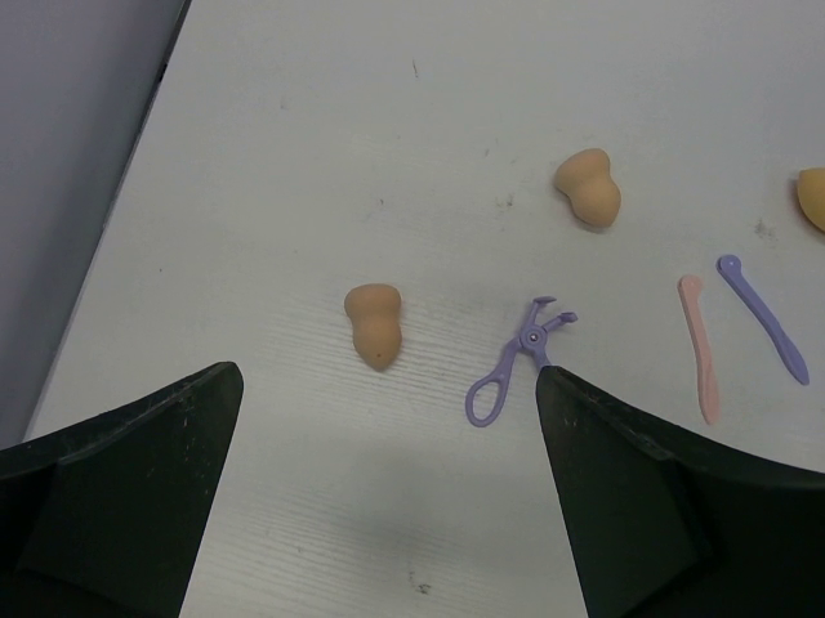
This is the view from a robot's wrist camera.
### If I want a cropped picture showing the tan sponge without the lilac stick located at (763, 317), should I cut from the right or left side?
right

### If this photo were mirrored horizontally, would the tan sponge appear to the left or right of the pink stick located at (698, 345)?
right

